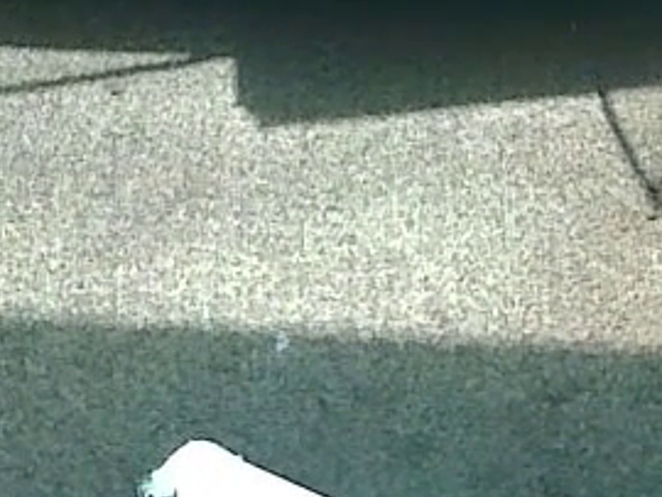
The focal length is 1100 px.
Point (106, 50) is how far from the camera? It's about 26.4 centimetres away.
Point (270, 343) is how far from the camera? It's about 25.4 centimetres away.
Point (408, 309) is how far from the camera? It's about 25.6 centimetres away.
